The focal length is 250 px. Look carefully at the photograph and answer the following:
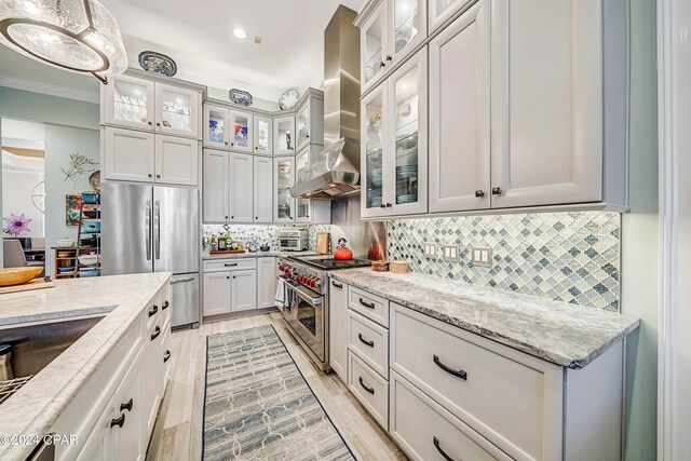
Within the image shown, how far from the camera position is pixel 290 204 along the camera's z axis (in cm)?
395

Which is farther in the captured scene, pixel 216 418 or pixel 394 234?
pixel 394 234

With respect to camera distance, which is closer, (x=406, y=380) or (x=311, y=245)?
(x=406, y=380)

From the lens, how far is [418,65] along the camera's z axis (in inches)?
61.8

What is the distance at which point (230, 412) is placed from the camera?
1.73 metres

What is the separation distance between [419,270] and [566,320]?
1.07 metres

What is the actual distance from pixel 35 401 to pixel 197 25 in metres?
3.62

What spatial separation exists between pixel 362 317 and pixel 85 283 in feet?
5.68

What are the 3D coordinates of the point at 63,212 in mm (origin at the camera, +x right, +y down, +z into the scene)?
(-4305, -280, 3816)

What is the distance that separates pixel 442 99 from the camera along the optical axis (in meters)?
1.44

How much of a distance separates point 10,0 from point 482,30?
205 cm

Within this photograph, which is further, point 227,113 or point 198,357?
point 227,113

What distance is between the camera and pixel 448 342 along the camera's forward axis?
1084mm

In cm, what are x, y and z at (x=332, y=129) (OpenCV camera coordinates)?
(-15, -114, 281)

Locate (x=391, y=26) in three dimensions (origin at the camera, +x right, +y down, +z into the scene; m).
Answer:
(0.33, -1.47, 1.80)

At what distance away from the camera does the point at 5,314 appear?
0.98 metres

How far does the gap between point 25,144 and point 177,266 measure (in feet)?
16.8

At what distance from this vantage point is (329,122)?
285 cm

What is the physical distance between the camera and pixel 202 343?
2746 millimetres

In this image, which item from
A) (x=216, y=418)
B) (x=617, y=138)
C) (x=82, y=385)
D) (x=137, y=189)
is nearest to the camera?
(x=82, y=385)

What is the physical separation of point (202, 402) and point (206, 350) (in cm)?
86

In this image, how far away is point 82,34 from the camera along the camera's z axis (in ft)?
3.89

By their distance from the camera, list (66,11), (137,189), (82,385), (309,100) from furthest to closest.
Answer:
(309,100)
(137,189)
(66,11)
(82,385)
